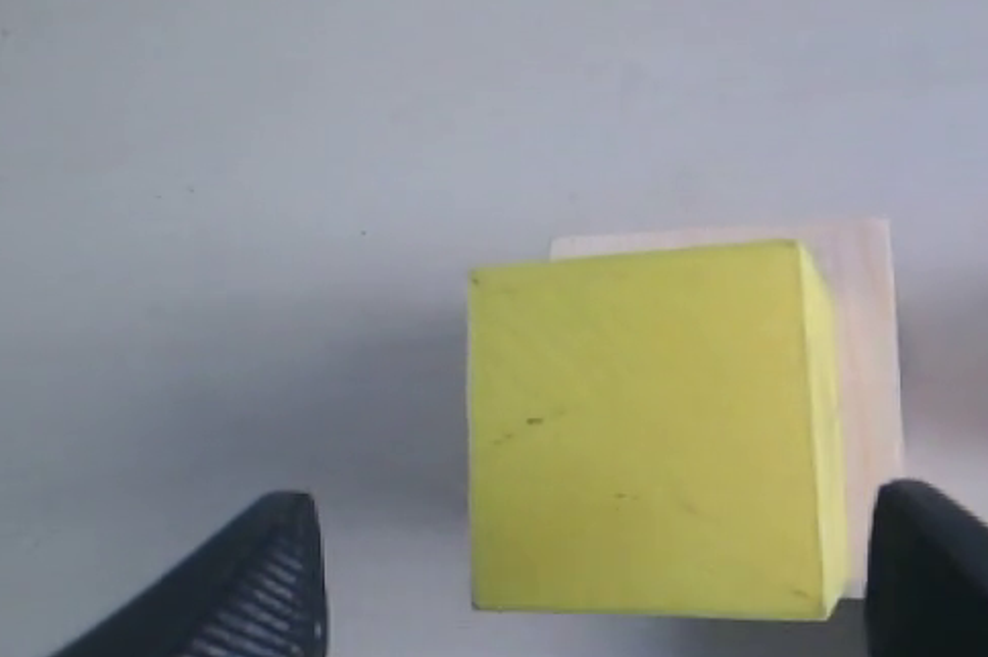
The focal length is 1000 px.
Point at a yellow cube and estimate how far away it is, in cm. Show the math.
Pixel: (656, 396)
Edges: (658, 254), (658, 613)
Size in the image = 613 − 254 = 359 px
Physical size ≈ 5.8 cm
Depth = focal length × physical size / size in the image = 1000 × 5.8 / 359 = 16.2 cm
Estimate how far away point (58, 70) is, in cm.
40.6
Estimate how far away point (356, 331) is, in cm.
34.8
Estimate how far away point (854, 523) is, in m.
0.210
